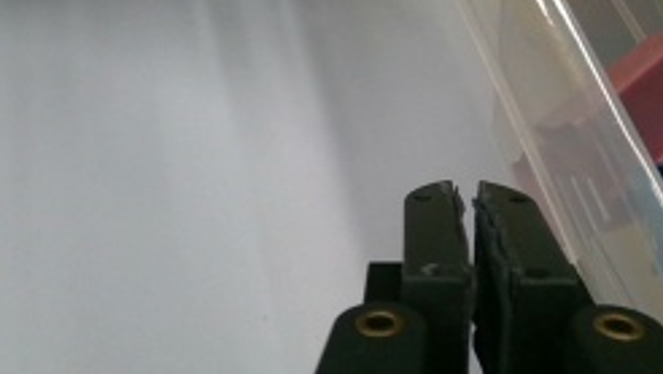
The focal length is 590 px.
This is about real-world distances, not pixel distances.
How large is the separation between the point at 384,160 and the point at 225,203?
83mm

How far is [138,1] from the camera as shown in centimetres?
36.9

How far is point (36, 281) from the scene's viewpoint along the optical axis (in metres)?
0.298

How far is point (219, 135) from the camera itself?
321 millimetres

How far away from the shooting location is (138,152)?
12.70 inches

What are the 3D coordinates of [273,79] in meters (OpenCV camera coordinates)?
(-0.031, -0.060, 0.332)

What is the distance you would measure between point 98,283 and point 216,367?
7.3cm

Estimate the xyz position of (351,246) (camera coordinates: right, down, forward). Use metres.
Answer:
(0.011, 0.029, 0.283)

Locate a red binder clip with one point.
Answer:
(658, 87)

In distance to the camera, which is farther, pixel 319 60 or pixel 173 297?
pixel 319 60

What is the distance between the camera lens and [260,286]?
0.281 meters

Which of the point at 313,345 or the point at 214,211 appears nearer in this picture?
the point at 313,345

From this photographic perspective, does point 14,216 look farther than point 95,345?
Yes

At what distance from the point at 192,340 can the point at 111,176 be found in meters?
0.100

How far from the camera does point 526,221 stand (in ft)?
0.316

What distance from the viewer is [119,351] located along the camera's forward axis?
278 mm

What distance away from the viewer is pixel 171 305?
0.931 ft

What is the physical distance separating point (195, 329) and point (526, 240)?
21.7 centimetres
